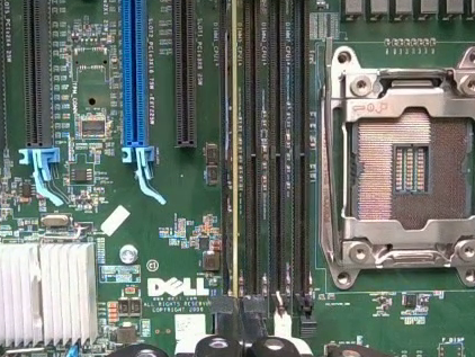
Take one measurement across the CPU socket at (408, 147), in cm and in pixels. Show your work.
True span ≈ 8.4 cm
Edges: (407, 69), (411, 267)
Span in pixels = √((411 - 407)² + (267 - 69)²) = 198 px
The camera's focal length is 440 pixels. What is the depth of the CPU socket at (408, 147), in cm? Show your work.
Distance from the camera = focal length × true span / span in pixels = 440 × 8.4 / 198 = 18.7 cm
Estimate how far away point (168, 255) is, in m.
0.193
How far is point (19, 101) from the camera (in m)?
0.189
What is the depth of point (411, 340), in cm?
19.6
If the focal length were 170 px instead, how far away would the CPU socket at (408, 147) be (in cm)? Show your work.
Distance from the camera = focal length × true span / span in pixels = 170 × 8.4 / 198 = 7.2 cm
